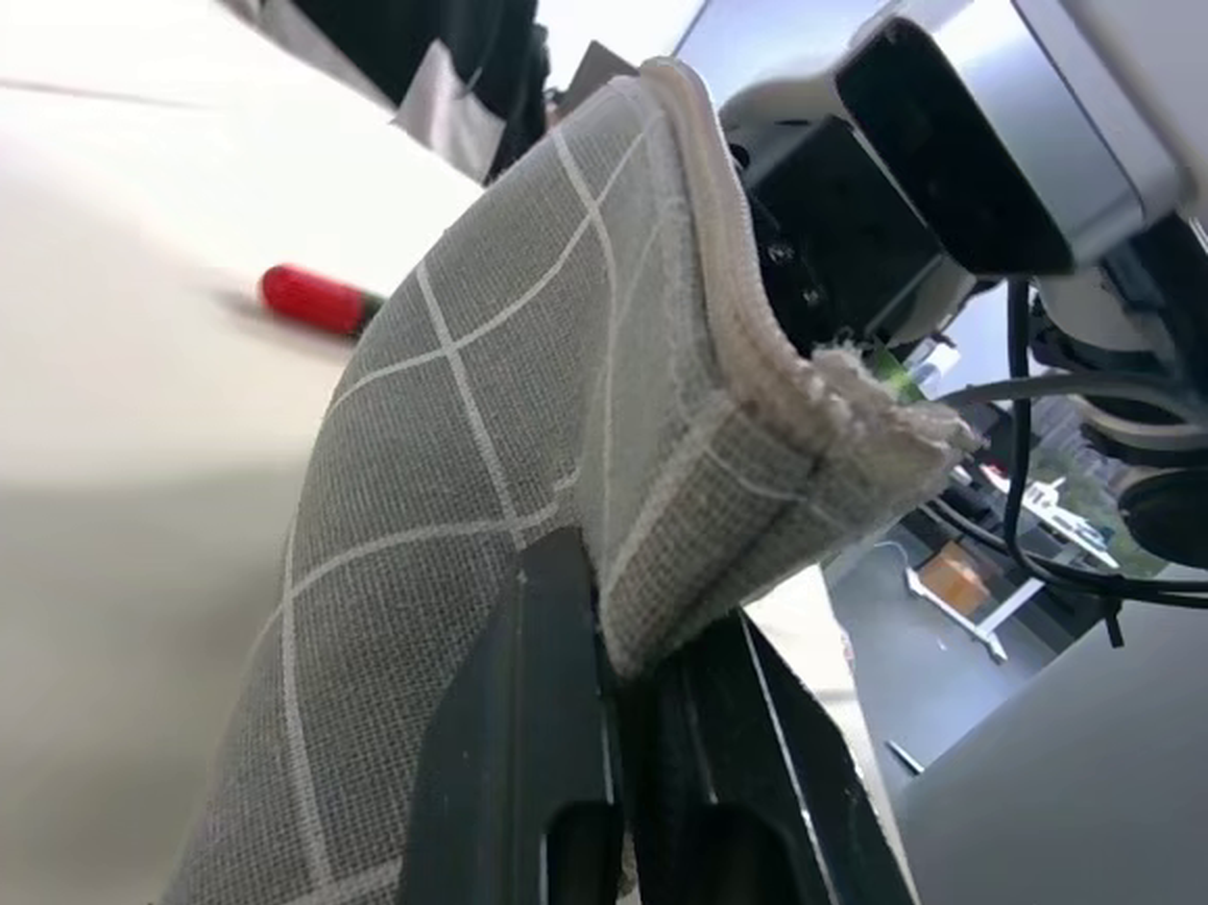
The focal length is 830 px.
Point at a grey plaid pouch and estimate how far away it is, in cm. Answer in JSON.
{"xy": [499, 524], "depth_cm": 10.8}
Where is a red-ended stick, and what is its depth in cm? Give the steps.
Position in the image: (316, 297)
Edges: (308, 328), (324, 279)
Apparent size = sqrt((324 - 308)^2 + (328 - 279)^2) = 52 px
Physical size: about 1.8 cm
Depth = focal length * physical size / apparent size = 830 * 1.8 / 52 = 28.7 cm
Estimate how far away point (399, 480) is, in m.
0.118
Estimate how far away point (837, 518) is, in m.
0.062
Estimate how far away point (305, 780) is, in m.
0.090
